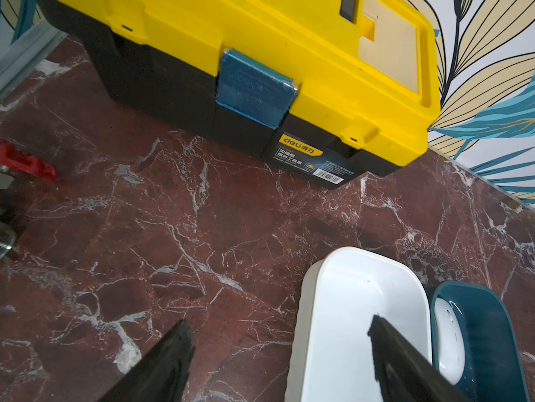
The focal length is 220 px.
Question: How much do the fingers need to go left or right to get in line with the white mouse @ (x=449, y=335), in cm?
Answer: Should be 24.7 centimetres right.

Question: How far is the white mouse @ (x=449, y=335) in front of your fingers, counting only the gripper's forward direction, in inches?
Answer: 5.8 inches along the approach axis.

